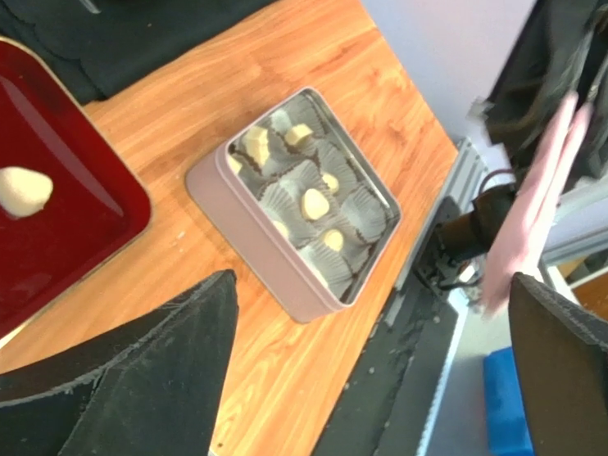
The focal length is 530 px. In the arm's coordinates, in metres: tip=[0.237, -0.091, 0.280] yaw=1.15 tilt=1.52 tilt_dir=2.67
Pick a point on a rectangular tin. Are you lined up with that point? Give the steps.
Rectangular tin: pixel (249, 243)
Spot straight below the gripper: (22, 438)
Gap right in the picture: about 0.113 m
Gap up in the picture: about 0.180 m
Picture right, in the arm's axes = (cos(yaw), sin(yaw)) = (cos(1.15), sin(1.15)) = (0.408, 0.913)
Picture up, in the arm's axes = (-sin(yaw), cos(yaw)) = (-0.913, 0.408)
Move = gap right * picture right + gap up * picture up = 0.113 * (0.408, 0.913) + 0.180 * (-0.913, 0.408) = (-0.118, 0.177) m
New position = tip + move = (0.237, -0.091) + (-0.118, 0.177) = (0.119, 0.086) m
Length of the move = sqrt((-0.118)^2 + 0.177^2) = 0.213 m
Lined up (within 0.02 m)? 0.213 >= 0.02, so no
